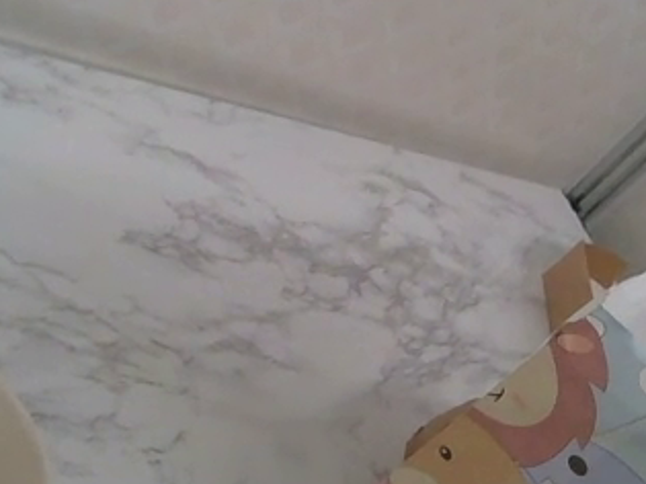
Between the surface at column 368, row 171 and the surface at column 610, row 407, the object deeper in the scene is the surface at column 368, row 171.
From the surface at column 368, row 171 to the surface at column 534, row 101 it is 219 mm.
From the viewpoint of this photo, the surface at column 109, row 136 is 571 mm away.
